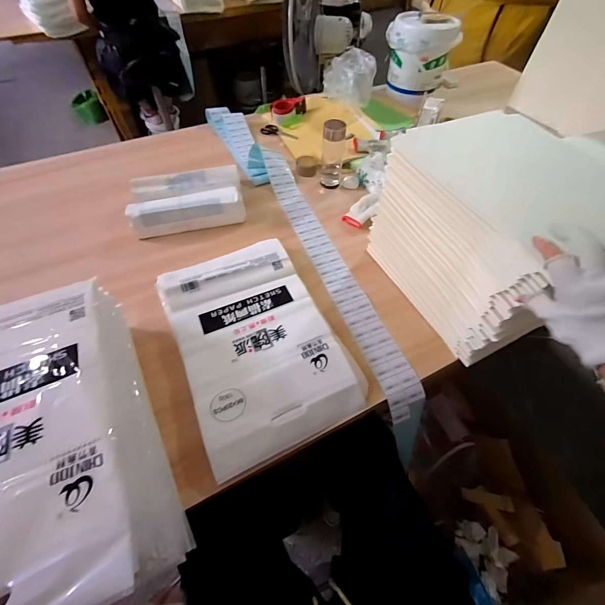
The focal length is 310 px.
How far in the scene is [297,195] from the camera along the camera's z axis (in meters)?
0.95

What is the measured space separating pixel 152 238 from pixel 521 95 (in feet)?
4.88

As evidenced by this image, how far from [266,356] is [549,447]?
89.3 cm

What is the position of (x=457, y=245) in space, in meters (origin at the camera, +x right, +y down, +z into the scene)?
(0.273, -0.101, 0.546)

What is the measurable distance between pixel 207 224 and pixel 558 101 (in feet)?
4.50

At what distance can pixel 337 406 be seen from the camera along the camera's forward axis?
1.921 ft

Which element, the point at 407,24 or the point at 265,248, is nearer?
the point at 265,248

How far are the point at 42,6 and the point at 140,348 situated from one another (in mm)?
2172

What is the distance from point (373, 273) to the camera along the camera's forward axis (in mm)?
786

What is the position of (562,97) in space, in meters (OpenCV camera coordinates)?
(0.965, -0.763, 1.139)

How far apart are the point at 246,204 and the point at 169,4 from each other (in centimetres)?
206.8

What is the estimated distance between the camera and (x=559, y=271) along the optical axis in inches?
12.79

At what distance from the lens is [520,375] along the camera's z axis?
0.97m

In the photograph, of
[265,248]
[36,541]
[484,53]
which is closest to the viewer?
[36,541]

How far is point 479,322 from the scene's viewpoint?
54.1cm

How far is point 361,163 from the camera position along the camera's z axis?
3.140ft

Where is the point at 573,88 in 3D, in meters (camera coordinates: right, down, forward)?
(0.975, -0.772, 1.102)

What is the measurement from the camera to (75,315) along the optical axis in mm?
513

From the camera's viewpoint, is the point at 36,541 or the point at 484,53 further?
the point at 484,53

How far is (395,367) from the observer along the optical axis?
0.65m

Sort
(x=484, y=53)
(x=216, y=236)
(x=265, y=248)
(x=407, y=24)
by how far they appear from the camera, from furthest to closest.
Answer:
(x=484, y=53) > (x=407, y=24) > (x=216, y=236) > (x=265, y=248)

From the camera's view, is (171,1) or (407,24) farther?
(171,1)

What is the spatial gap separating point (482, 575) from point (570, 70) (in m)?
1.65
